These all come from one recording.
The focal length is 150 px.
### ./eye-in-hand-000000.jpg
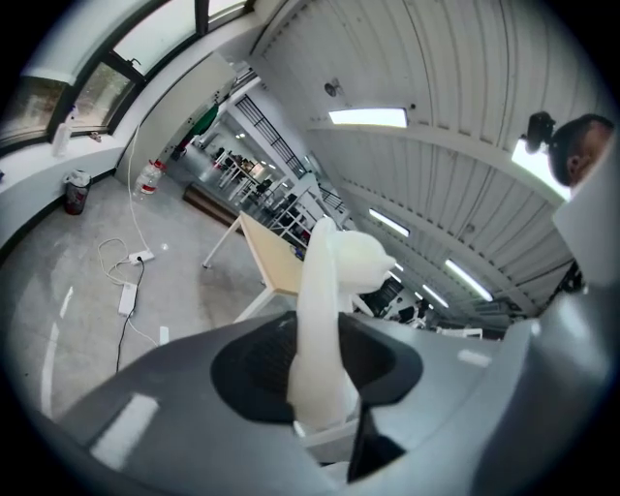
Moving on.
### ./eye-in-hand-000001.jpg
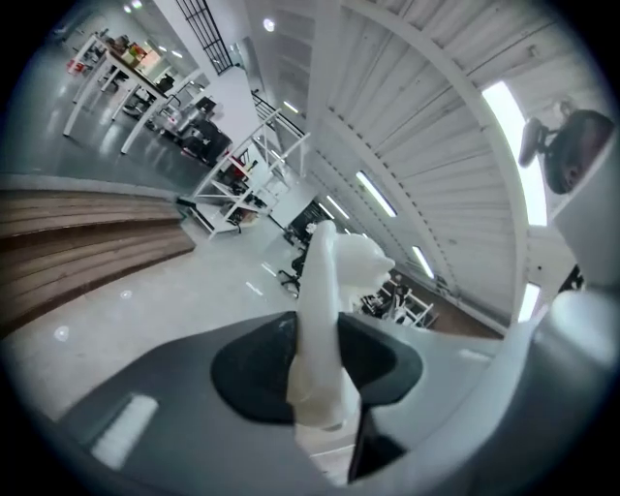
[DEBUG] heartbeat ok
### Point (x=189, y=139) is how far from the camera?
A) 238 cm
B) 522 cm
A) 238 cm

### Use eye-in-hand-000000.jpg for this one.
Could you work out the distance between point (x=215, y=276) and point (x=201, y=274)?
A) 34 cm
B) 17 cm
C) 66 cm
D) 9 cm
B) 17 cm

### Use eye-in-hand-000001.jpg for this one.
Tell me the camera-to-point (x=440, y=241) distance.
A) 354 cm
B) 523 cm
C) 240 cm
C) 240 cm

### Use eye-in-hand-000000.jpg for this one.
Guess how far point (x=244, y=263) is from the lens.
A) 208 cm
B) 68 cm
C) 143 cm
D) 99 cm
A) 208 cm

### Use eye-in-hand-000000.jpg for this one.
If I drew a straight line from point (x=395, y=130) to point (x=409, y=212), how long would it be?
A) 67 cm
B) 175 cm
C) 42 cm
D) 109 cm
B) 175 cm

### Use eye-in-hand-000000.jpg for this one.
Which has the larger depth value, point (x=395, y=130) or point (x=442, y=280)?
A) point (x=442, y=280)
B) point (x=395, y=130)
A) point (x=442, y=280)

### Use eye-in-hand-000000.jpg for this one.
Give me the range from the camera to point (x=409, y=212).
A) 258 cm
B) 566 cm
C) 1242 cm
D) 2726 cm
A) 258 cm

